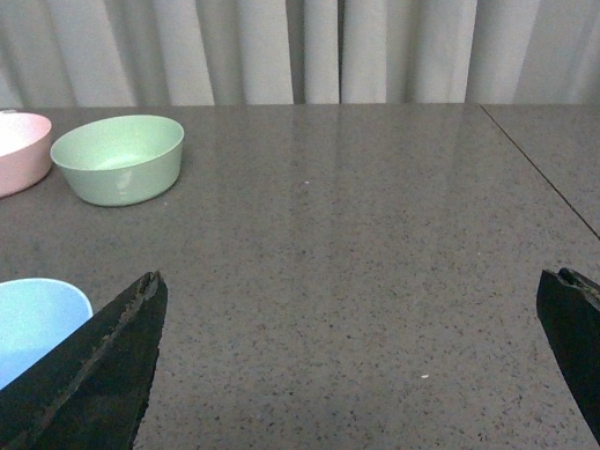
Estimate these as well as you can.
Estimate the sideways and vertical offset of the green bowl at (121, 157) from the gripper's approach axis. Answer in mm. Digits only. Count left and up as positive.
(199, -156)
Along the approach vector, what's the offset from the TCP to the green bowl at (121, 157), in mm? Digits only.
356
